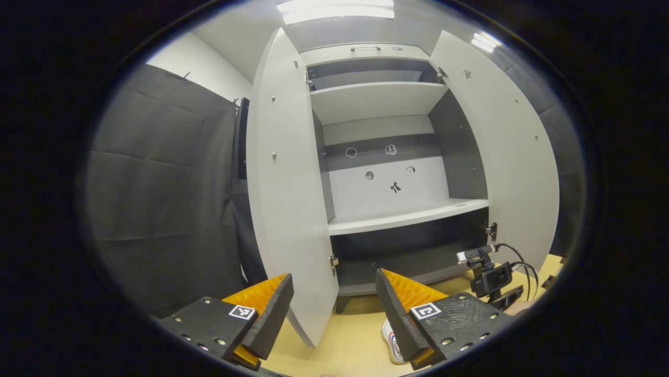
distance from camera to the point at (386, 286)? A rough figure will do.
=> Its depth is about 10 cm.
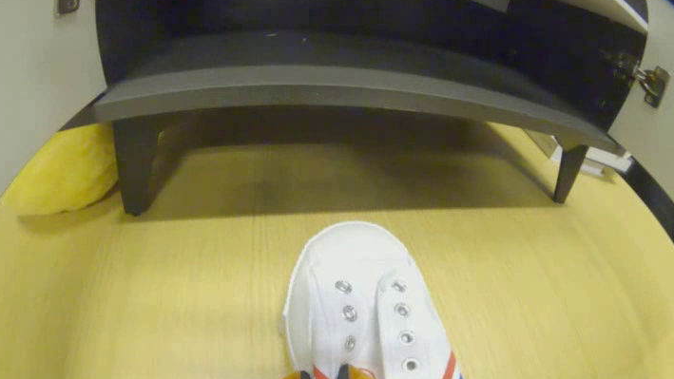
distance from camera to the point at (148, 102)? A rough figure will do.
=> Its depth is about 15 cm.
